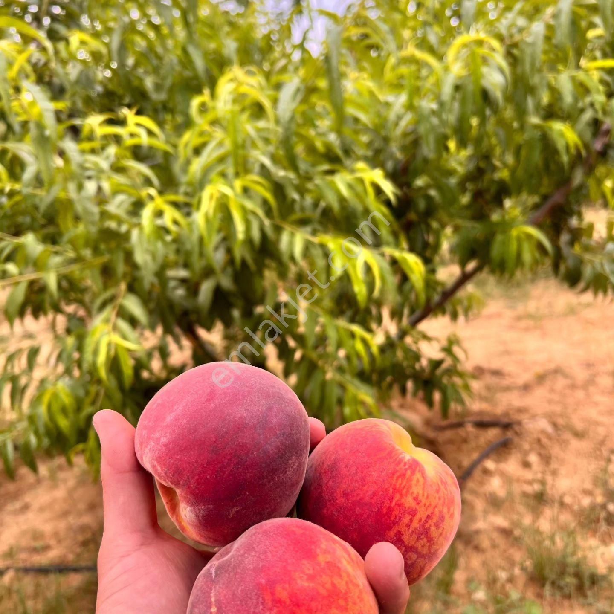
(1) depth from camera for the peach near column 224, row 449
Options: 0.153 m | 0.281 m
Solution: 0.281 m
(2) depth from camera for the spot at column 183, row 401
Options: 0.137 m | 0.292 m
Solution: 0.292 m
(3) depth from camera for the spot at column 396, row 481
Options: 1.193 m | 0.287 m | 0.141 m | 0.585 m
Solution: 0.287 m
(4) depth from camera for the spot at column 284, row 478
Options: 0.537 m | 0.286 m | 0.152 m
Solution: 0.286 m
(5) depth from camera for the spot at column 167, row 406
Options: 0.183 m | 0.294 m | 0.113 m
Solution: 0.294 m
